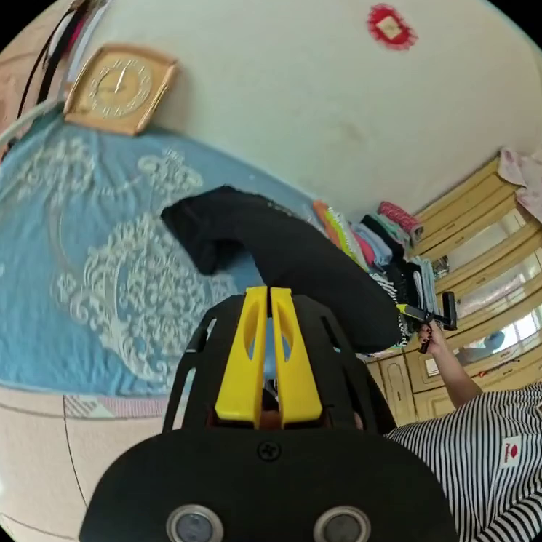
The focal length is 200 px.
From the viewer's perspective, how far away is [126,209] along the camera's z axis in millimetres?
516

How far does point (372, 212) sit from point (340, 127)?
0.945 meters

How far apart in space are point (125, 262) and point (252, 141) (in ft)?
3.256

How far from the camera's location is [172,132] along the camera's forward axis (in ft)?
2.872

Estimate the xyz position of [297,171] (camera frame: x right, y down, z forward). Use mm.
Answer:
(180, -679, 1304)

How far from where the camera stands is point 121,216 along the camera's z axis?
491 mm

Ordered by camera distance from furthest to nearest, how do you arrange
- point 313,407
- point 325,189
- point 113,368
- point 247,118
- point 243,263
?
point 325,189 → point 247,118 → point 243,263 → point 113,368 → point 313,407

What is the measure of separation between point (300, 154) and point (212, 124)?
0.569m

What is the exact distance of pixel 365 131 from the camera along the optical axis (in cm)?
108.4

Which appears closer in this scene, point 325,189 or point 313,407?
point 313,407

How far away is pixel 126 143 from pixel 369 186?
1658 mm

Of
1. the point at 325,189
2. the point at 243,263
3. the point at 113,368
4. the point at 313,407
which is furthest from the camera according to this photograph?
the point at 325,189

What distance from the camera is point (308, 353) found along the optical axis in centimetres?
7.7

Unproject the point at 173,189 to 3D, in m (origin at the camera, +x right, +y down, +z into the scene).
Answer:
(-0.356, -0.308, 0.679)

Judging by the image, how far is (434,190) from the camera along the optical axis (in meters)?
1.604

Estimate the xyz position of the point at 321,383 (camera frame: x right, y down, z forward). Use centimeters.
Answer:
(1.8, 4.0, 6.5)

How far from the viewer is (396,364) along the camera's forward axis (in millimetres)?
1713

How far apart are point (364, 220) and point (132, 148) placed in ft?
5.514

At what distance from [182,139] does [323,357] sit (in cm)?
119.7

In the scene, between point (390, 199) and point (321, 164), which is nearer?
point (321, 164)

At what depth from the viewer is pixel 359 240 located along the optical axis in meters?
1.572

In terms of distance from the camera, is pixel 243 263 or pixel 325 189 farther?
pixel 325 189

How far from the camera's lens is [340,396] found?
6.0cm
